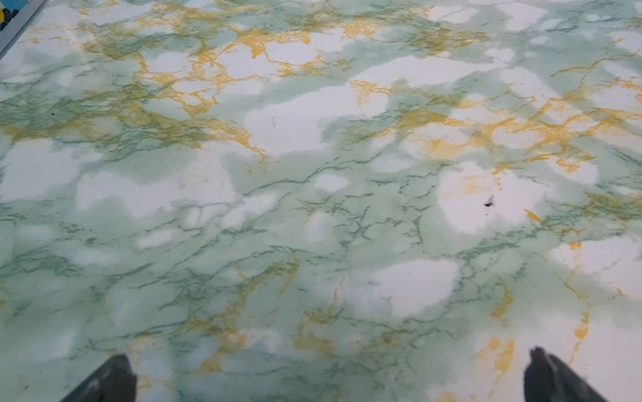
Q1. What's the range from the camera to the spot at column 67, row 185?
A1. 23.2 cm

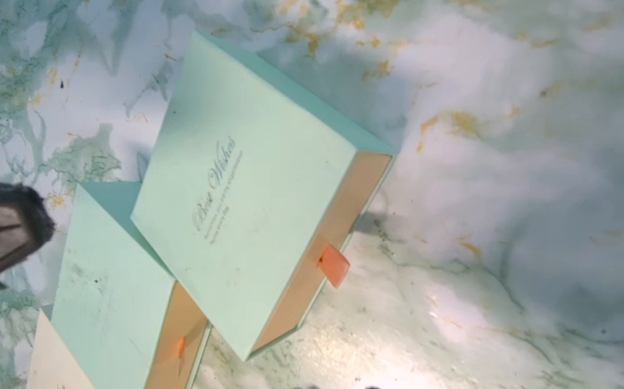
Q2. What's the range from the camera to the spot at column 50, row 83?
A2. 29.1 cm

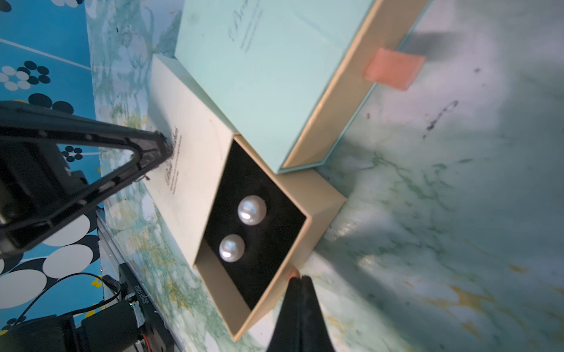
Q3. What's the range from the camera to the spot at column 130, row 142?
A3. 12.1 cm

